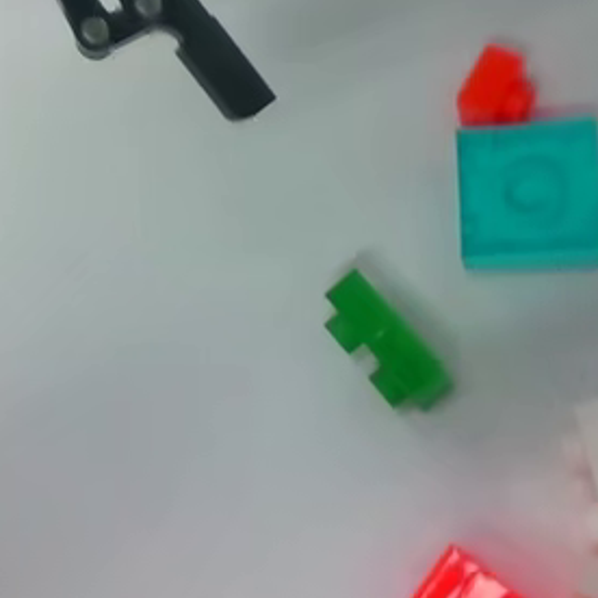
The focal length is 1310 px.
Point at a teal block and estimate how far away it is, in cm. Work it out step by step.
Pixel: (536, 213)
Edges: (529, 124), (536, 267)
Size in the image = sqrt((536 - 529)^2 + (267 - 124)^2) = 143 px
Physical size ≈ 3.3 cm
Distance = focal length * physical size / size in the image = 1310 * 3.3 / 143 = 30.2 cm
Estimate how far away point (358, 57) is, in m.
0.319
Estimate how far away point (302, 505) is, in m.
0.285
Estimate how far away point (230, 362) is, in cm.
30.0
